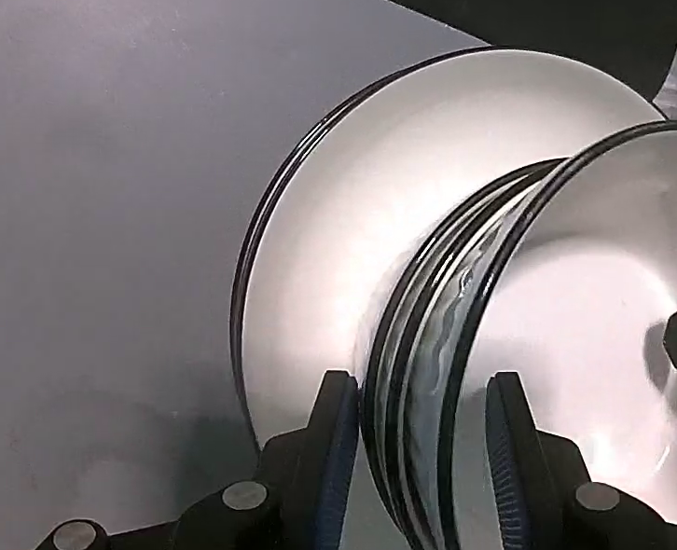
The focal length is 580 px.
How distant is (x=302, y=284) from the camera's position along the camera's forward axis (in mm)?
163

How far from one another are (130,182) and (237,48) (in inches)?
2.08

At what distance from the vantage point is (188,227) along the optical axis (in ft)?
0.56

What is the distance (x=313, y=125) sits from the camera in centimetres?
17.6

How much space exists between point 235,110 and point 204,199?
0.03m

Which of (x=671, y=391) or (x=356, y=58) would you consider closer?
(x=671, y=391)

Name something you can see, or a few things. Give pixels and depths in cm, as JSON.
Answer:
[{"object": "white plate", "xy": [331, 246], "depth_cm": 16.4}]

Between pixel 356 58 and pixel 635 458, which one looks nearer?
pixel 635 458

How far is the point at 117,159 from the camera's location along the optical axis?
0.16 metres

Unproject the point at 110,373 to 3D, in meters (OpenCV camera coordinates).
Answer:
(-0.074, 0.032, 0.173)

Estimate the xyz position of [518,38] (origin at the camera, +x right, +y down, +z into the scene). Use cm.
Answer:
(14.2, -19.2, 41.8)

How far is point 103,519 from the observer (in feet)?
0.58

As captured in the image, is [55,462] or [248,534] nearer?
[248,534]

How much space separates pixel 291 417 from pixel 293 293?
1.40 inches

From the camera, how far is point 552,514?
0.258 ft

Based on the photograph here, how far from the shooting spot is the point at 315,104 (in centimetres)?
17.5

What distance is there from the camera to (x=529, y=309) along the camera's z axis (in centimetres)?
15.4

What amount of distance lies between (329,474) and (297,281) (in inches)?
2.97
